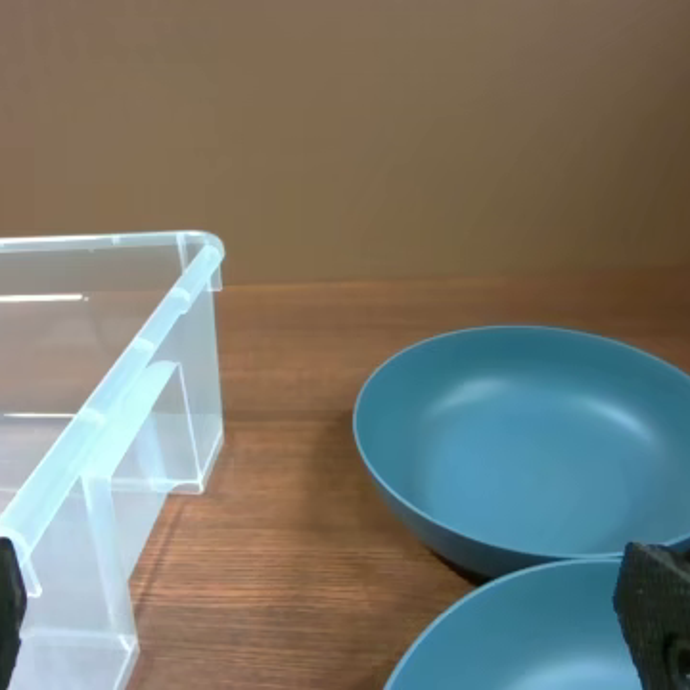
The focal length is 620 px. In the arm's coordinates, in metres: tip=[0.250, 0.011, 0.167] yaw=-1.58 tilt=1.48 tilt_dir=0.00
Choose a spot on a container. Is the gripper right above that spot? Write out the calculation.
Container: pixel (37, 342)
Going straight down, the gripper lands: below the picture
Error right in the picture ≈ -0.210 m
Error up in the picture ≈ 0.294 m
Picture right, in the arm's axes = (cos(yaw), sin(yaw)) = (cos(-1.58), sin(-1.58)) = (-0.009, -1.000)
Picture up, in the arm's axes = (-sin(yaw), cos(yaw)) = (1.000, -0.009)
Move = error right × picture right + error up × picture up = -0.210 × (-0.009, -1.000) + 0.294 × (1.000, -0.009) = (0.296, 0.207) m
Goal = tip + move = (0.250, 0.011) + (0.296, 0.207) = (0.546, 0.218) m
Distance to move = √(0.296² + 0.207²) = 0.361 m
Lined up (within 0.02 m)? 0.361 ≥ 0.02, so no
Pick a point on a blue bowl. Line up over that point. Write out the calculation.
Blue bowl: pixel (552, 449)
Going straight down, the gripper lands: below the picture
Error right in the picture ≈ 0.121 m
Error up in the picture ≈ 0.235 m
Picture right, in the arm's axes = (cos(yaw), sin(yaw)) = (cos(-1.58), sin(-1.58)) = (-0.009, -1.000)
Picture up, in the arm's axes = (-sin(yaw), cos(yaw)) = (1.000, -0.009)
Move = error right × picture right + error up × picture up = 0.121 × (-0.009, -1.000) + 0.235 × (1.000, -0.009) = (0.234, -0.123) m
Goal = tip + move = (0.250, 0.011) + (0.234, -0.123) = (0.484, -0.112) m
Distance to move = √(0.234² + (-0.123)²) = 0.264 m
Lined up to begin with (within 0.02 m)? 0.264 ≥ 0.02, so no
